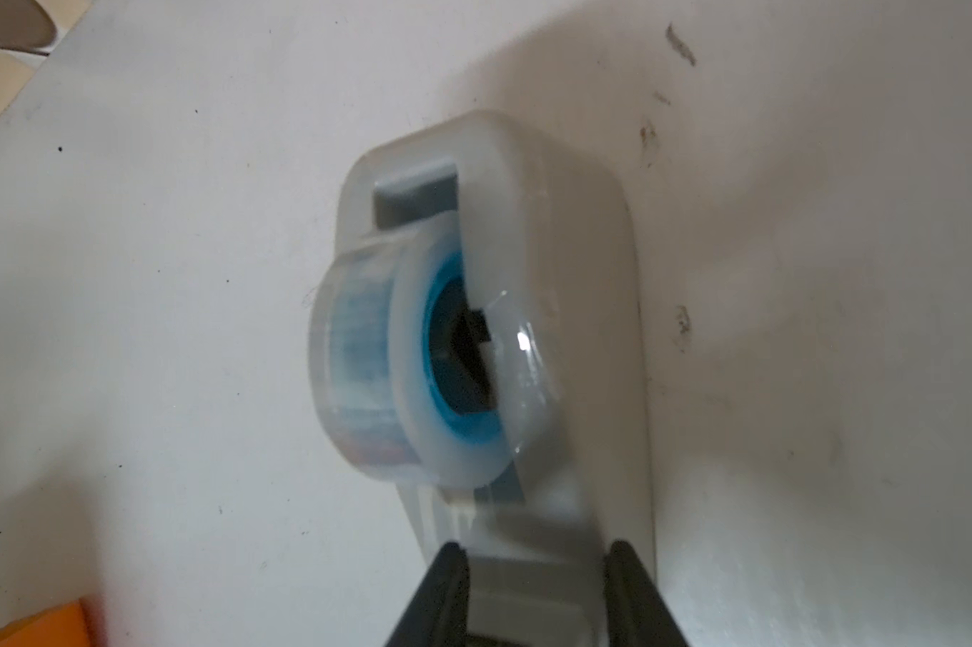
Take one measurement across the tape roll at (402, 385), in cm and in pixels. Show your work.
True size ≈ 2.8 cm
Opposite edges: (311, 384), (474, 347)
Apparent size = √((474 − 311)² + (384 − 347)²) = 167 px
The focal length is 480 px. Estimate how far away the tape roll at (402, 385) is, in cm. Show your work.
Depth = focal length × true size / apparent size = 480 × 2.8 / 167 = 8.0 cm
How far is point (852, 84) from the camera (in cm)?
10.6
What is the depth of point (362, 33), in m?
0.177
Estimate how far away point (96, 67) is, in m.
0.278
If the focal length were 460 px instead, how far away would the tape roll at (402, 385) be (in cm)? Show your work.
Depth = focal length × true size / apparent size = 460 × 2.8 / 167 = 7.7 cm
